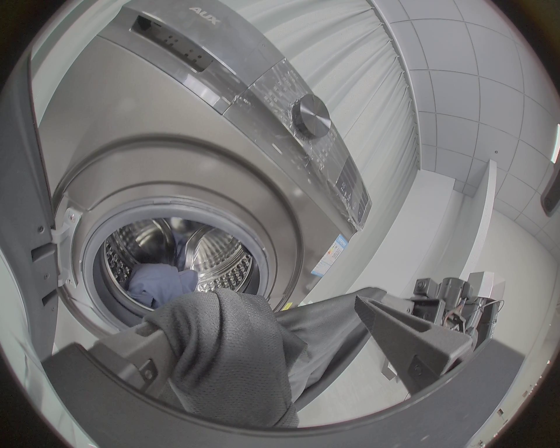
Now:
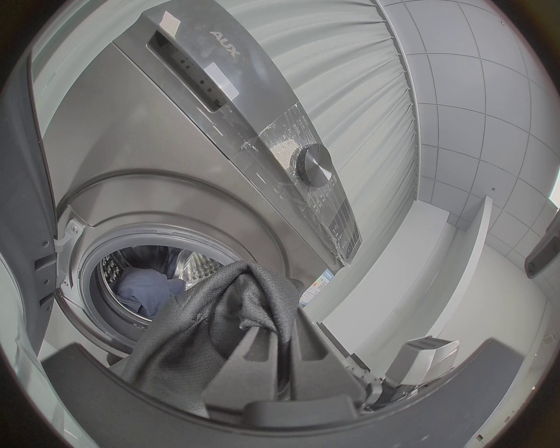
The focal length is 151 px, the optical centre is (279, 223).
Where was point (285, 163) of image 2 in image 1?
[280, 114]
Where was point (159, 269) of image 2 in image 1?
[169, 262]
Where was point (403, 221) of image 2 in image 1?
[410, 191]
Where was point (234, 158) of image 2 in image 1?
[227, 113]
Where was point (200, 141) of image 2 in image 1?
[191, 101]
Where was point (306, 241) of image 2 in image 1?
[314, 202]
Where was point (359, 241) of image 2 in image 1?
[369, 203]
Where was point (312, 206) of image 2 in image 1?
[315, 159]
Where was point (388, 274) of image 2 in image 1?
[400, 247]
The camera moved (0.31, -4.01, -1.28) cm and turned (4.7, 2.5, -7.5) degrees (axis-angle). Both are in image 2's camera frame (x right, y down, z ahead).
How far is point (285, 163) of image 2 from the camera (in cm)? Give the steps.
In image 1: (280, 114)
Lens distortion: too large to triangulate
Depth ≈ 17.4 cm
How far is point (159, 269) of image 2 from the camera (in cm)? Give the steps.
In image 1: (169, 262)
Lens distortion: too large to triangulate
Depth ≈ 41.9 cm
